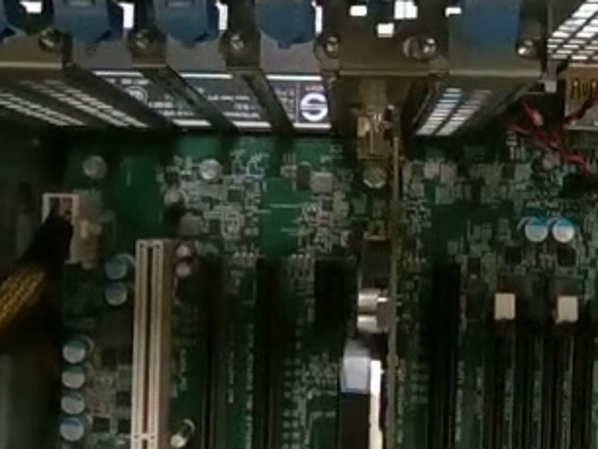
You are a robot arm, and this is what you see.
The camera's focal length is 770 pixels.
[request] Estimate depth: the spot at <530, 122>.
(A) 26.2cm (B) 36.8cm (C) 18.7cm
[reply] (A) 26.2cm
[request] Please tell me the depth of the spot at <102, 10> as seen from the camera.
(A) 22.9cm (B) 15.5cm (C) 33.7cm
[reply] (B) 15.5cm
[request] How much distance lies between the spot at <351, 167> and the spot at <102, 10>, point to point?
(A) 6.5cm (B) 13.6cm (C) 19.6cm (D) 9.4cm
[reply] (B) 13.6cm
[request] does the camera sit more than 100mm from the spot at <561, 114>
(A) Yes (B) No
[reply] (A) Yes
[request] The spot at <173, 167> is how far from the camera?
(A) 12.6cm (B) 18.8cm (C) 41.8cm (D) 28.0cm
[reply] (D) 28.0cm
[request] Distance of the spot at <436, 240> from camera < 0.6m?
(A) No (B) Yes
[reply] (B) Yes
